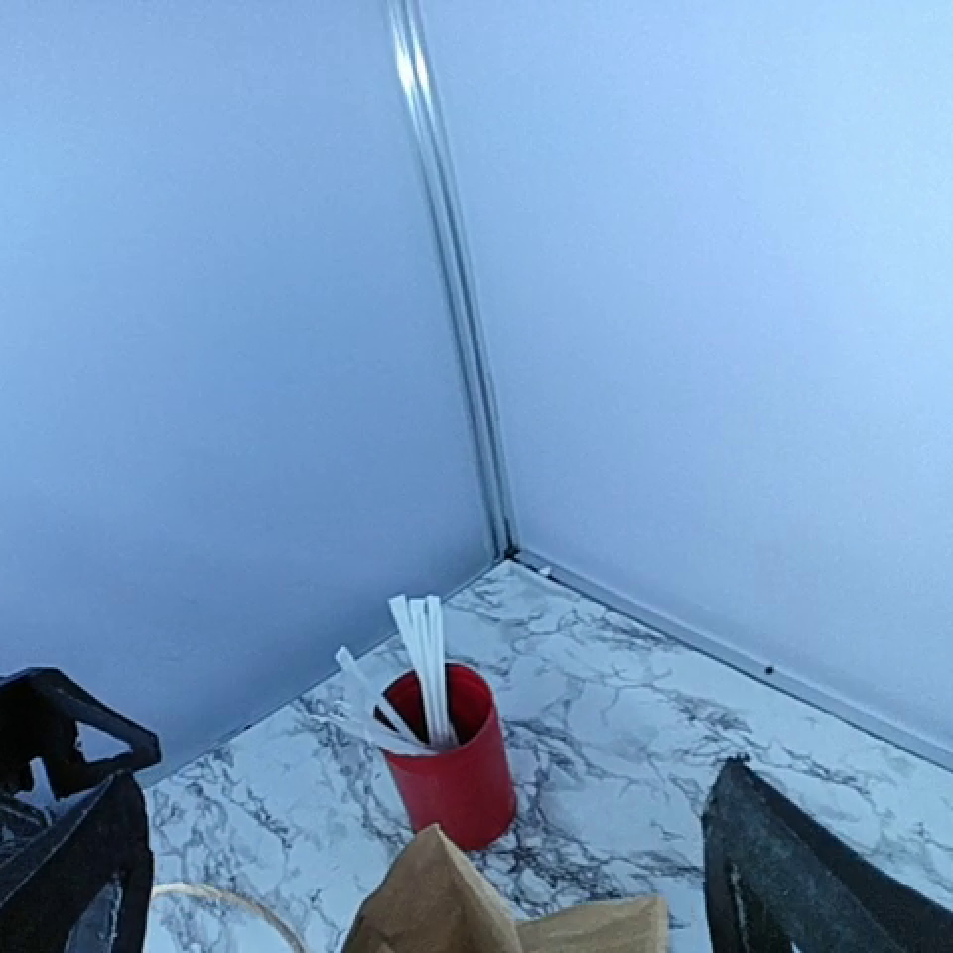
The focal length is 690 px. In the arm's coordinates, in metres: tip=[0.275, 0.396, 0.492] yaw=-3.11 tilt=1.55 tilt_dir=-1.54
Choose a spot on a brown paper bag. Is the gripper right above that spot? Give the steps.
Brown paper bag: at (433, 904)
Spot straight below the gripper: below the image
Offset right in the image ~ -0.035 m
Offset up in the image ~ 0.091 m
Image right, in the arm's axes = (cos(yaw), sin(yaw)) = (cos(-3.11), sin(-3.11)) = (-1.000, -0.032)
Image up, in the arm's axes = (-sin(yaw), cos(yaw)) = (0.032, -1.000)
Move = offset right * image right + offset up * image up = -0.035 * (-1.000, -0.032) + 0.091 * (0.032, -1.000) = (0.038, -0.090) m
Goal = tip + move = (0.275, 0.396) + (0.038, -0.090) = (0.313, 0.306) m
Distance to move = sqrt(0.038**2 + (-0.090)**2) = 0.098 m
Lined up (within 0.02 m)? 0.098 >= 0.02, so no
